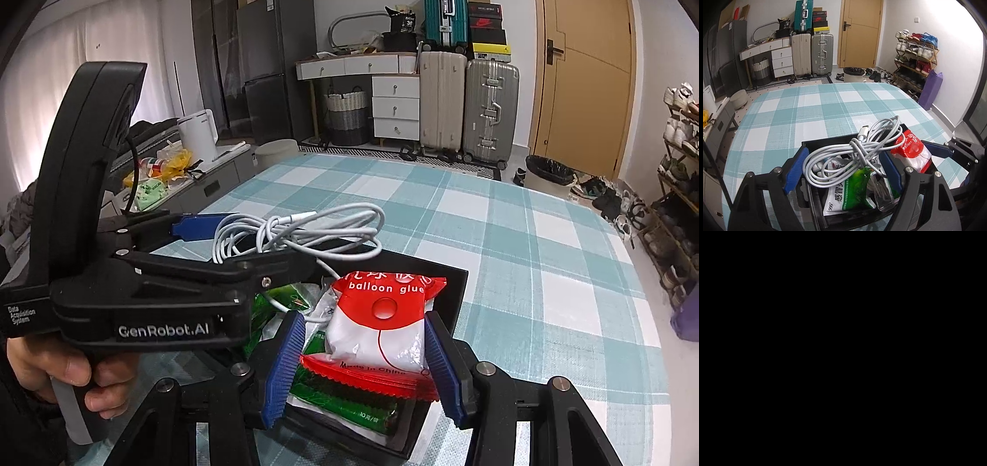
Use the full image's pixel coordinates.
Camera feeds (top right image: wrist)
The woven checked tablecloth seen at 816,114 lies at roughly 0.297 m from the camera.
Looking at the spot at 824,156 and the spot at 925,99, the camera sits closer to the spot at 824,156.
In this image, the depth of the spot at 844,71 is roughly 1.142 m.
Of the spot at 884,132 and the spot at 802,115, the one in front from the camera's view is the spot at 884,132.
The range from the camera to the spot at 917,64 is 1.088 m.
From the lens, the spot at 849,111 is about 0.318 m away.
